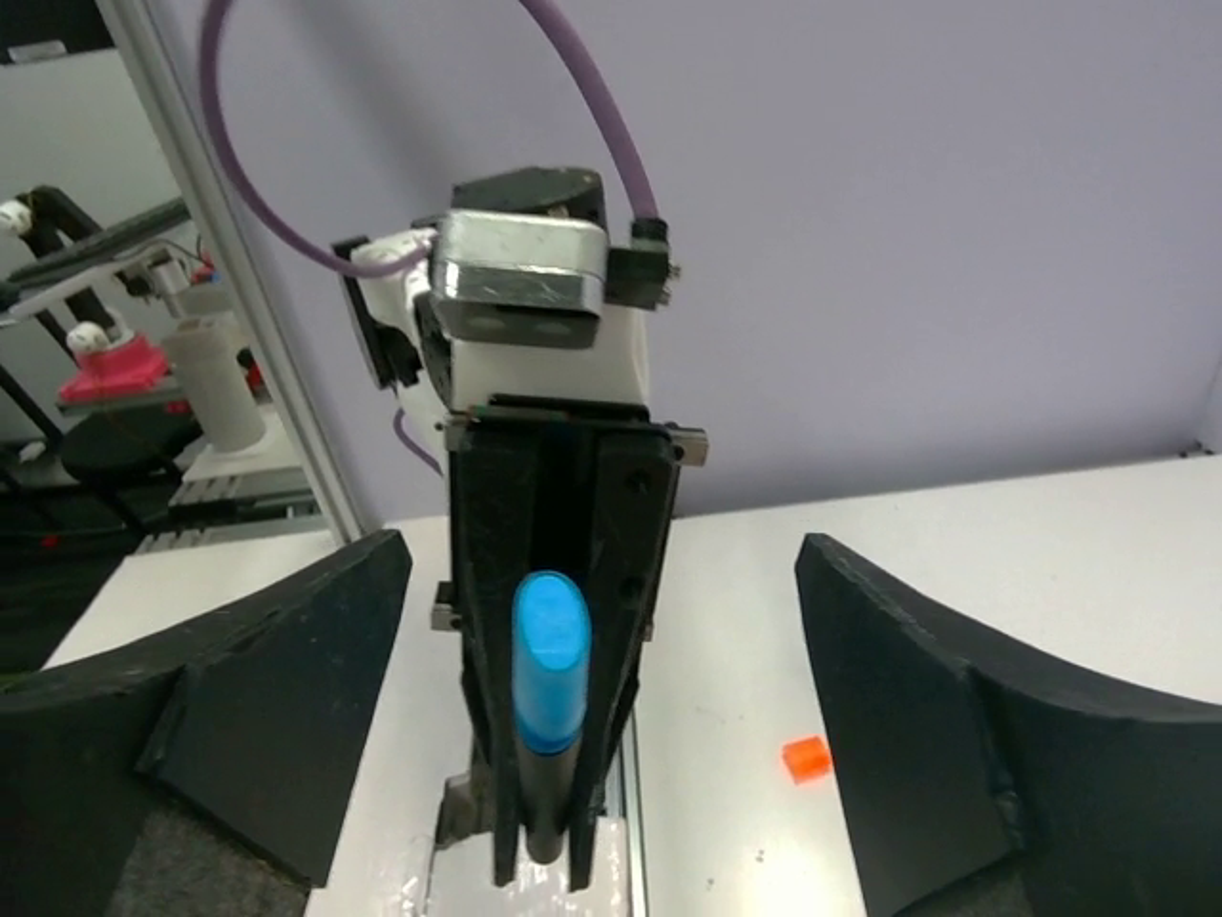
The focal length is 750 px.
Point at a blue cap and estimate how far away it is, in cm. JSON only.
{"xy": [548, 602], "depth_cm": 16.5}
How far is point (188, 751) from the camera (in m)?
0.08
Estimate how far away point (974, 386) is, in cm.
83.6
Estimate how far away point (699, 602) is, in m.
0.75
